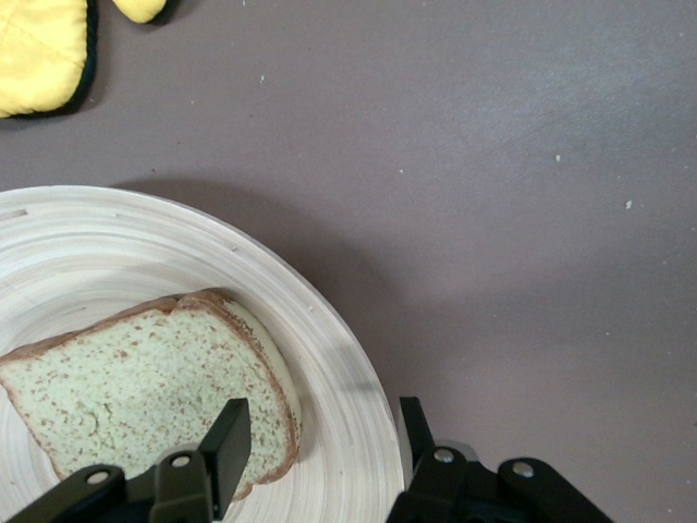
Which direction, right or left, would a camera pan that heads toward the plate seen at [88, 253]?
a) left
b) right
a) left
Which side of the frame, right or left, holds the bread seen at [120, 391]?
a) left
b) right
a) left
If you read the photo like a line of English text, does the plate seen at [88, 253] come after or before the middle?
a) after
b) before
b) before
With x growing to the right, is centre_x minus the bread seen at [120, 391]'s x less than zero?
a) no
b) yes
a) no
